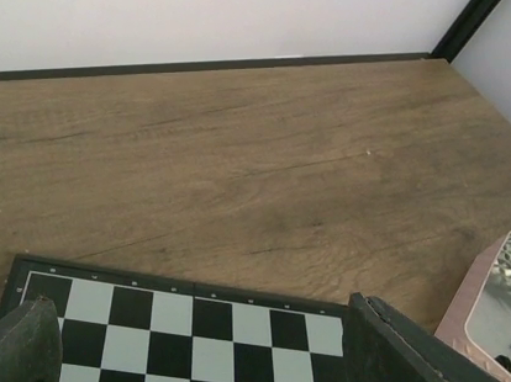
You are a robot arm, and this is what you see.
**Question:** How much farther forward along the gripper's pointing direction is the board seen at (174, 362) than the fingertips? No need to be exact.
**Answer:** 18 centimeters

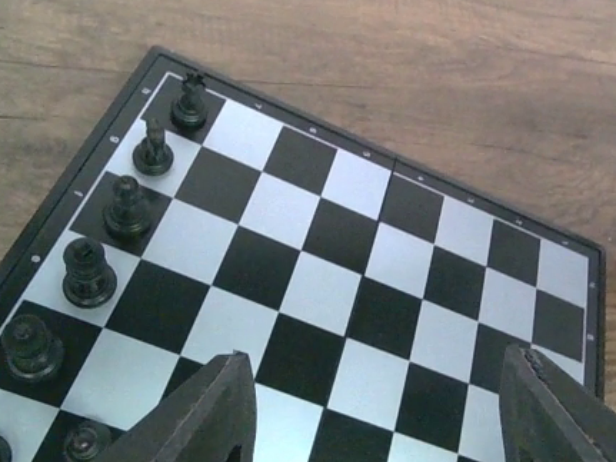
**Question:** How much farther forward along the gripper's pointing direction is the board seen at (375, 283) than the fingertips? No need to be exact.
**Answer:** 15 centimeters

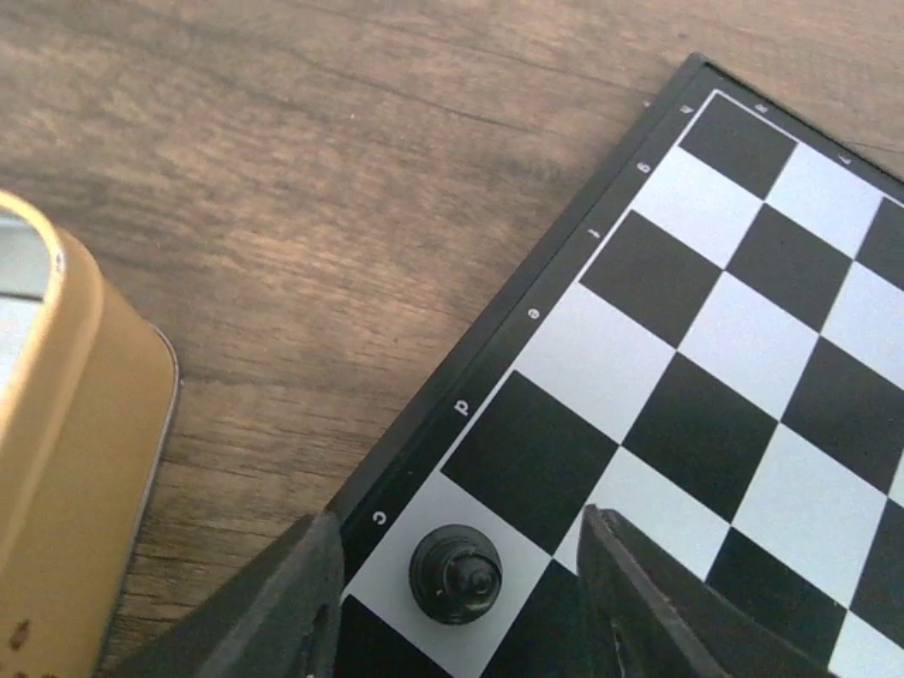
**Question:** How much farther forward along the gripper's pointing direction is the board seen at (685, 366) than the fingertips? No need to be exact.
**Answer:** 6 centimeters

